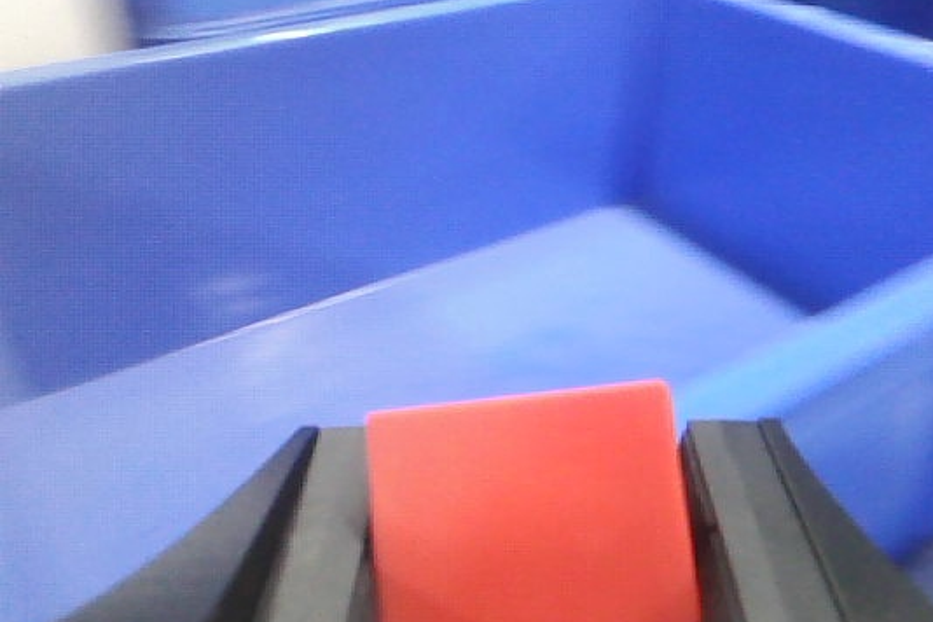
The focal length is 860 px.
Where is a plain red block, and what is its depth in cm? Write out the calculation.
Location: (537, 589)
Edges: (375, 573), (690, 542)
Apparent size = √((690 − 375)² + (573 − 542)²) = 317 px
Physical size ≈ 3.4 cm
Depth = focal length × physical size ÷ apparent size = 860 × 3.4 ÷ 317 = 9.2 cm
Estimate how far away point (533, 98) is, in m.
0.55
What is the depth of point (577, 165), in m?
0.59
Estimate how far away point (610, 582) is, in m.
0.09
